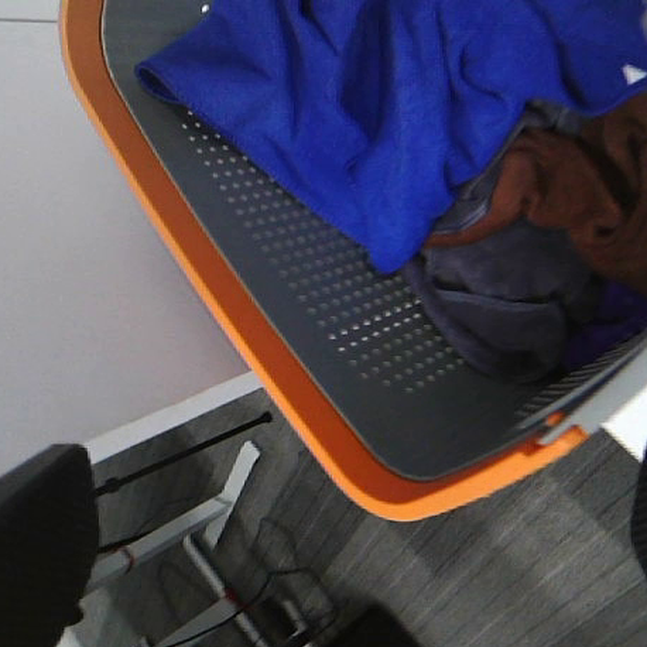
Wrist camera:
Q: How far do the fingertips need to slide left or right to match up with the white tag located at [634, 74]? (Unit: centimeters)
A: For the white tag located at [634, 74]: 14.7 centimeters right.
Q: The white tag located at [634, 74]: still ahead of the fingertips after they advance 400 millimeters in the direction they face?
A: no
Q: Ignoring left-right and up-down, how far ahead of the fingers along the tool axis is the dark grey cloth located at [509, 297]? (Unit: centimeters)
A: The dark grey cloth located at [509, 297] is 28.8 centimeters ahead.
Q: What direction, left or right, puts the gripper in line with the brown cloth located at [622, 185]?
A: Pretty sure it's right.
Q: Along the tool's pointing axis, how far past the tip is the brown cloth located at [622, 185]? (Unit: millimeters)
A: About 279 millimeters.
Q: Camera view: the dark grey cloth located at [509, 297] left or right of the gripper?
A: My answer: right.
